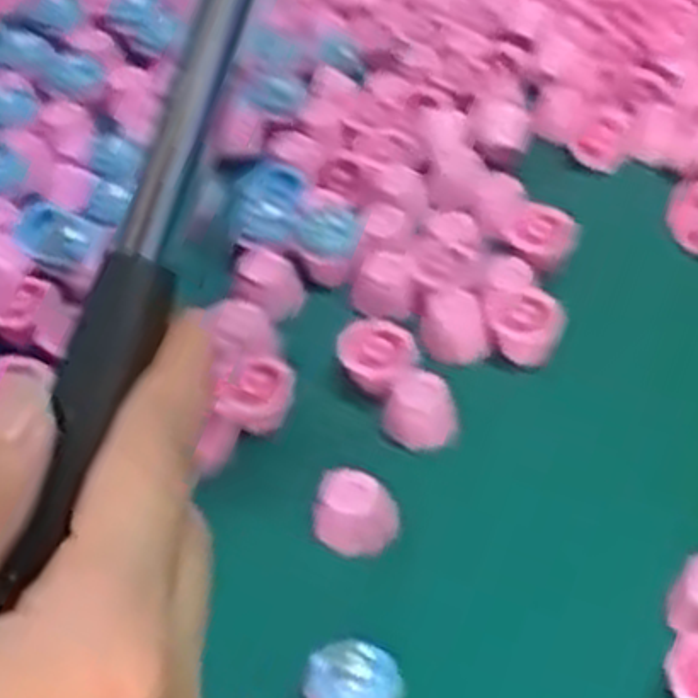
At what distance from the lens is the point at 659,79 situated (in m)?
0.456

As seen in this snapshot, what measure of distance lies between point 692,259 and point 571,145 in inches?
2.59

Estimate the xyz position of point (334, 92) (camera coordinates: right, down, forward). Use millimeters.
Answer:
(-5, -90, 463)

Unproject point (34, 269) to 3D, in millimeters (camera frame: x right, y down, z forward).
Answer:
(-94, -24, 404)

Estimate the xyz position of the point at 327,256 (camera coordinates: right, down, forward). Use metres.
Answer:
(-0.006, -0.028, 0.402)

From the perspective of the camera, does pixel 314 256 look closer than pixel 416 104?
Yes

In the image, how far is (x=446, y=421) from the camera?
36.7cm

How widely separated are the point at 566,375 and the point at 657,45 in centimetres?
14.7

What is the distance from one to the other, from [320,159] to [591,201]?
90 mm

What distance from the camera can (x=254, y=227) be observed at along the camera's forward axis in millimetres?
410

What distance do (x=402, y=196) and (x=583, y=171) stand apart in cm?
6.7

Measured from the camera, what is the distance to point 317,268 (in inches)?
15.98

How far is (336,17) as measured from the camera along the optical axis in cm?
50.1

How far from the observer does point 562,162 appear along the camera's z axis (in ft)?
1.480

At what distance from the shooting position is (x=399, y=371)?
369 millimetres

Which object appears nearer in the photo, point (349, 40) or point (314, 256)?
point (314, 256)

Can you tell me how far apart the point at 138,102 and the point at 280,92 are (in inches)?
1.98

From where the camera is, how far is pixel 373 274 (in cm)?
40.0

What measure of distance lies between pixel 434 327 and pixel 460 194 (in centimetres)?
5.4

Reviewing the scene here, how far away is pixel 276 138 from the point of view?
0.444 m
